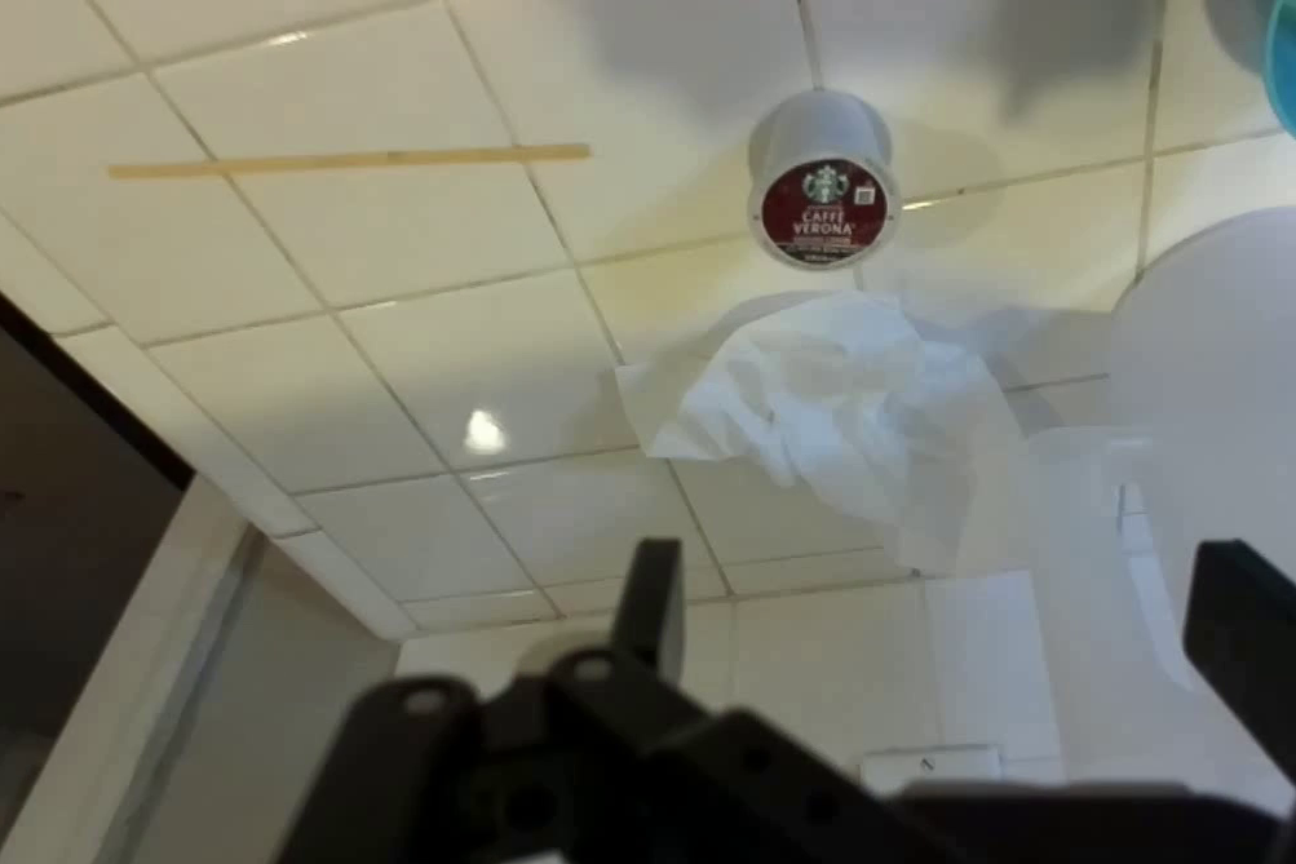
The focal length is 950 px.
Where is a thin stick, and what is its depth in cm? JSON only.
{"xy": [521, 153], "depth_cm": 34.5}
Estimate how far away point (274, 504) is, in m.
0.506
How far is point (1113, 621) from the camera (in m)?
0.289
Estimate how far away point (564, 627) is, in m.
0.591
